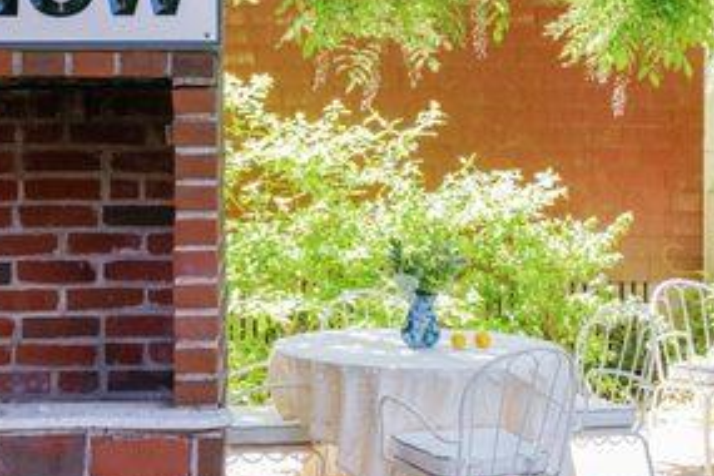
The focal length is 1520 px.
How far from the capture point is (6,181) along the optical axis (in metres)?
4.29

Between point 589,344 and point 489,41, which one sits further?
point 489,41

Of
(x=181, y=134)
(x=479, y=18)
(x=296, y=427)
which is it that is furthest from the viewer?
(x=479, y=18)

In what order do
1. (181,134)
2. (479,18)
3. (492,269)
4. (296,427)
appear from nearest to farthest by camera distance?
(181,134)
(296,427)
(479,18)
(492,269)

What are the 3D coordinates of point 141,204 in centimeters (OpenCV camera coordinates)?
(-61, -10, 433)

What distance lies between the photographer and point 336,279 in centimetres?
851

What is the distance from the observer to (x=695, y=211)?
10.4 metres

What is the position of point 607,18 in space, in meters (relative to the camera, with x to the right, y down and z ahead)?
(1.04, -0.91, 6.27)

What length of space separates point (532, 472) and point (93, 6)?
2.64 meters

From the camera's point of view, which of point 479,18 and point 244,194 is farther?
point 244,194

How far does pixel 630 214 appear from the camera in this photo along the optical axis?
972 cm

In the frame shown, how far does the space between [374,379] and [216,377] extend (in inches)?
77.7

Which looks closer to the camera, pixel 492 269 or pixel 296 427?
pixel 296 427

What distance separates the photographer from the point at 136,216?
4333 mm

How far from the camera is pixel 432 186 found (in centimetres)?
1024

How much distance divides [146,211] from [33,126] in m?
0.40

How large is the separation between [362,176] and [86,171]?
15.6 ft

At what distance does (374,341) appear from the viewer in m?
6.50

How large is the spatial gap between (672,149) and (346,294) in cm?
378

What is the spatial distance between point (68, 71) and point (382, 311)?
15.4ft

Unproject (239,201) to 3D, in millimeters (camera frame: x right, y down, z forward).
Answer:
(-701, -217, 9036)

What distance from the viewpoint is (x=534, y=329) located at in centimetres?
915

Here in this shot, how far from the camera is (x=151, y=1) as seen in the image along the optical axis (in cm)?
378
